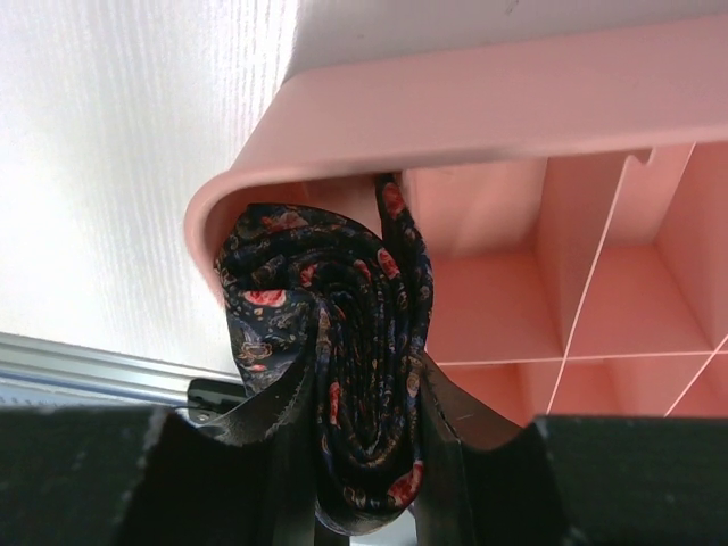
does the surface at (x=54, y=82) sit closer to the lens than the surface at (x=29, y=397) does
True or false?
True.
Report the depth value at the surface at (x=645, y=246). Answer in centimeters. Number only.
23.2
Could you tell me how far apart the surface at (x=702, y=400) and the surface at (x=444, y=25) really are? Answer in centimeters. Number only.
25.8
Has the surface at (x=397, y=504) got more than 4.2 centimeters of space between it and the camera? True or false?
True.
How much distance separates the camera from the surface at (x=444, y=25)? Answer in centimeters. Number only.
17.5
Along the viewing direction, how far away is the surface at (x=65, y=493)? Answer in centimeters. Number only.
3.0
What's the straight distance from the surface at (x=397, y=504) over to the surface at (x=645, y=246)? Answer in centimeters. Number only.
21.0
